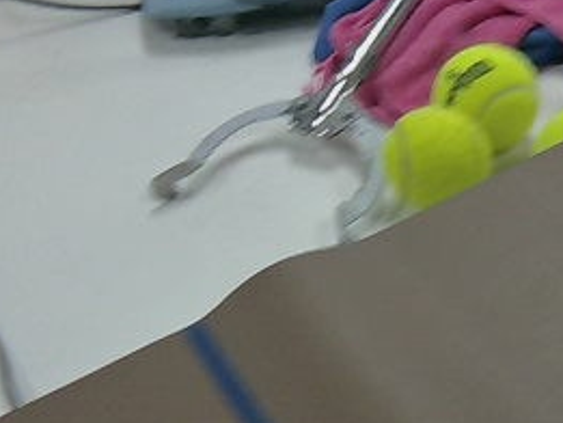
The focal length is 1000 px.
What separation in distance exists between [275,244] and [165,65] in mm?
238

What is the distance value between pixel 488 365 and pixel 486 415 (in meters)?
0.025

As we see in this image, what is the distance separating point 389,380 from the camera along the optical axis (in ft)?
1.285

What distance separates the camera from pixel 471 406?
37.2 cm

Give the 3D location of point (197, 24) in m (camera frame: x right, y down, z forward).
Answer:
(-0.061, -0.140, 0.796)

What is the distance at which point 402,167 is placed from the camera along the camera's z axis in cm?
55.0

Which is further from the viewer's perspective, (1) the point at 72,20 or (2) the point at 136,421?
(1) the point at 72,20

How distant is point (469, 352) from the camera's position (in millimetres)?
393

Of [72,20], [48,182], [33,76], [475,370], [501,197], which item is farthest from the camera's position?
[72,20]

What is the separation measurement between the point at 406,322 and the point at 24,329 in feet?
0.848

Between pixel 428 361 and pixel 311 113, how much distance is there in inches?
11.37

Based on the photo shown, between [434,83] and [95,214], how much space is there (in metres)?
0.229

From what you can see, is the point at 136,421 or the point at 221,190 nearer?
the point at 136,421

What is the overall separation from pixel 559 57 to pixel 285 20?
0.228 meters

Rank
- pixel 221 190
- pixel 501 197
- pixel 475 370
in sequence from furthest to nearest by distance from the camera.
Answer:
pixel 221 190 > pixel 501 197 > pixel 475 370

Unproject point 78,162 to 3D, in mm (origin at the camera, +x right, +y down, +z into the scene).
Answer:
(-132, -31, 699)

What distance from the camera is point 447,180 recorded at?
21.09 inches

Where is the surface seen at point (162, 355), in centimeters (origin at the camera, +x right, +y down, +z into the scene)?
(-5.0, 6.1, 43.2)

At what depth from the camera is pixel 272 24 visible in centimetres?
78.3

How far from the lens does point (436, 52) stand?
2.174ft

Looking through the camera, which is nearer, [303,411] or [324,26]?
[303,411]

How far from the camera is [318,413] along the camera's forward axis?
38.8 cm

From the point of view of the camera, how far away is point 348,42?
27.73 inches
